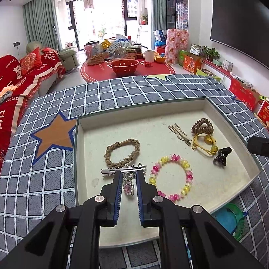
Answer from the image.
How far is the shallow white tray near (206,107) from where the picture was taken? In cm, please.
26.9 cm.
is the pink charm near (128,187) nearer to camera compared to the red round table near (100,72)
Yes.
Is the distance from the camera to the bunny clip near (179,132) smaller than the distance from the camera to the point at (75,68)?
Yes.
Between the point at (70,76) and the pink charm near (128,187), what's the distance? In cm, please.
239.9 cm.
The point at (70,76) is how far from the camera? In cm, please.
193.9 cm.
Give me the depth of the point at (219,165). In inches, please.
7.1 in.
